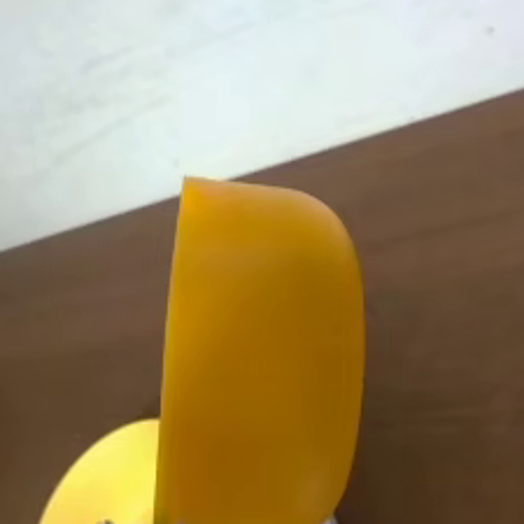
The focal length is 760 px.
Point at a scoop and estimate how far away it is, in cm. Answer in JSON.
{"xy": [264, 336], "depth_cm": 11.7}
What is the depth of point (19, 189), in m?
0.719
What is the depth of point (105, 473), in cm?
41.5
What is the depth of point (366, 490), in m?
0.399
